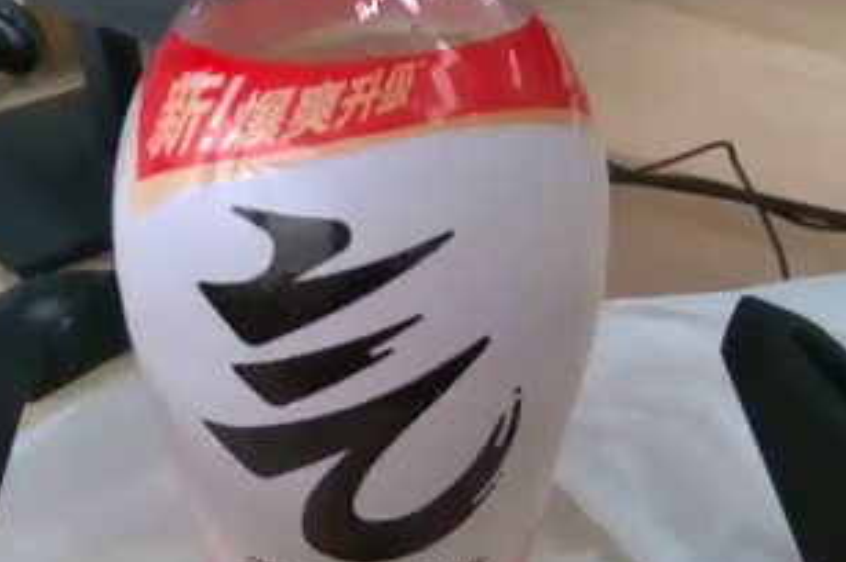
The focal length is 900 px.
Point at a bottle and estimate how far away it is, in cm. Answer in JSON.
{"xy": [362, 191], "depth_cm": 8.2}
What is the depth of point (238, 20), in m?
0.09
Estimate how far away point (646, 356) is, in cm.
25.8
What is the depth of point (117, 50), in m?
0.49
